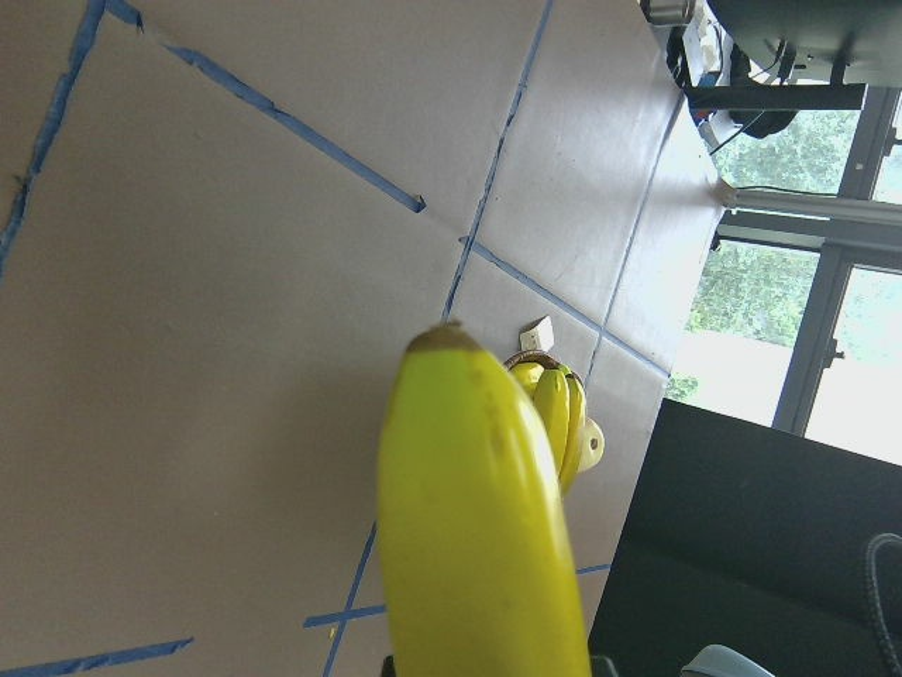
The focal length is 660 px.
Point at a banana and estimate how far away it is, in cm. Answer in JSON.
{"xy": [474, 543], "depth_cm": 13.4}
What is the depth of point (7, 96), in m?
0.330
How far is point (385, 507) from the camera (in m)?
0.143
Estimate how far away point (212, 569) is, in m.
0.503
